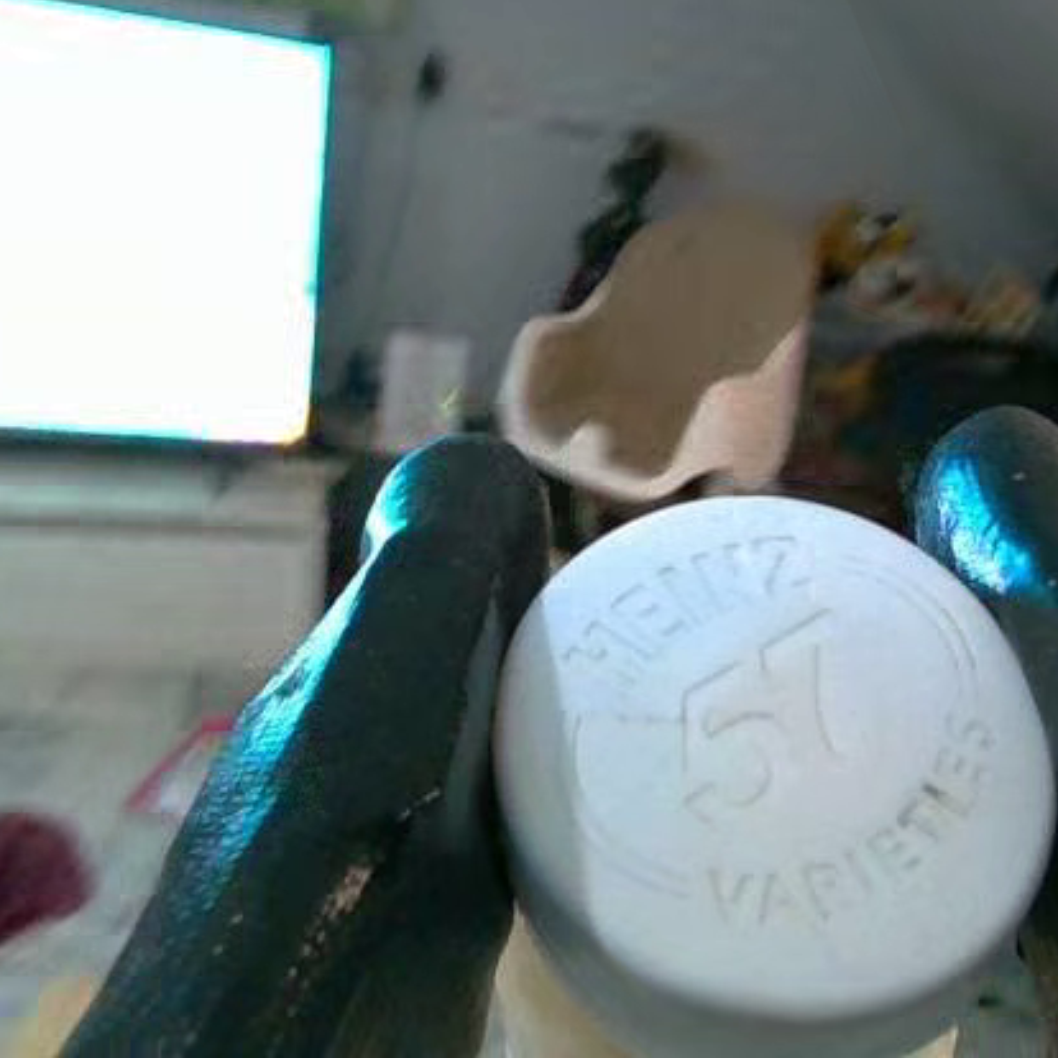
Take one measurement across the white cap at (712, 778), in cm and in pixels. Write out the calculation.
Actual size ~ 3.6 cm
Edges: (499, 778), (1051, 778)
Apparent size = 1051 - 499 = 552 px
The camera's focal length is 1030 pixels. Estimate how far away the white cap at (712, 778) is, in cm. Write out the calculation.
Distance from the camera = focal length * actual size / apparent size = 1030 * 3.6 / 552 = 6.7 cm
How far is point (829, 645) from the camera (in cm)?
7.1
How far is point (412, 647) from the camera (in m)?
0.062
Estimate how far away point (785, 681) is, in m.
0.069
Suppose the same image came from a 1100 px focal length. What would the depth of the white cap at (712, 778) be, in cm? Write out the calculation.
Distance from the camera = focal length * actual size / apparent size = 1100 * 3.6 / 552 = 7.2 cm
